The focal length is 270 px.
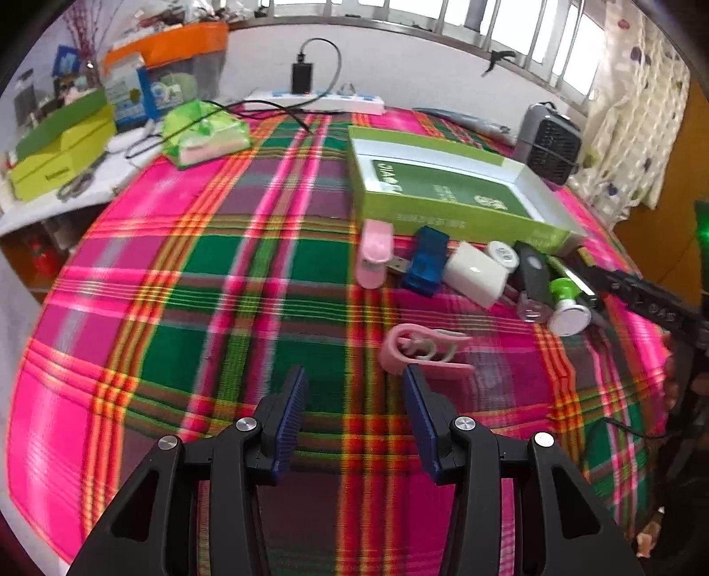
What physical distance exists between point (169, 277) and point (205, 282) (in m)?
0.03

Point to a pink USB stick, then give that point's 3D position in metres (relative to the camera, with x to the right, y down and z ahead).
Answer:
[375,252], at (0.012, -0.027, 0.149)

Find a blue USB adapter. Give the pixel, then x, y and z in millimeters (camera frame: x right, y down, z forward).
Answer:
(426, 261), at (44, -25, 162)

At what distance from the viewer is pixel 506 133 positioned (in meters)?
0.43

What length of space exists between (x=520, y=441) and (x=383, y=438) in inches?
2.46

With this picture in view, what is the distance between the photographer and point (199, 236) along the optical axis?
17.4 cm

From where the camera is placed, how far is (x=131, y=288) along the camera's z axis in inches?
5.50

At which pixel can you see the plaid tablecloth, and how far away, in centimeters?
[213, 283], 15.2 centimeters

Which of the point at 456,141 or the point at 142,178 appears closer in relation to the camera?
the point at 142,178

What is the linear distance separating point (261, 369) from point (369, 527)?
0.09 metres

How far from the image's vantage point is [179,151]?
0.21 m

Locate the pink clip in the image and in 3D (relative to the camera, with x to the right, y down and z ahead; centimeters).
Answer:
(419,350), at (3.3, 2.5, 13.3)

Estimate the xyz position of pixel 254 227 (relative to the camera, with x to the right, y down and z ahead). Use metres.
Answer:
(-0.072, -0.054, 0.185)

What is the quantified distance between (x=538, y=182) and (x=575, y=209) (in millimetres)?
162

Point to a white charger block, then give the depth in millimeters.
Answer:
(477,272), 158 millimeters

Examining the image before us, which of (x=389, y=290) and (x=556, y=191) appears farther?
(x=556, y=191)

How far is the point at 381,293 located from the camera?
0.16 m

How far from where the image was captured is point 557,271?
0.19 meters

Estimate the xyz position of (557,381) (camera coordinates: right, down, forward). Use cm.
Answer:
(13.5, 5.3, 13.8)

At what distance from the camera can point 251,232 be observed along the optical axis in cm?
18.1

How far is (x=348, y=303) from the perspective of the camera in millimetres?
156

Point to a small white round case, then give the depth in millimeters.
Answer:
(503, 254), 175 millimeters
